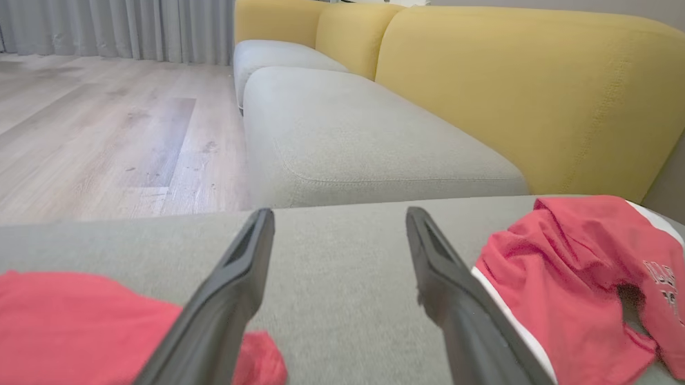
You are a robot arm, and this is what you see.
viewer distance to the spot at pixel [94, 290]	19cm
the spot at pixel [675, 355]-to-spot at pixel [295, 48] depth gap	191cm
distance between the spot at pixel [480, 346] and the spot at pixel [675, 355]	29cm
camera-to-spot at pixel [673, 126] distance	70cm
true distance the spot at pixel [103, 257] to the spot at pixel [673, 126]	103cm
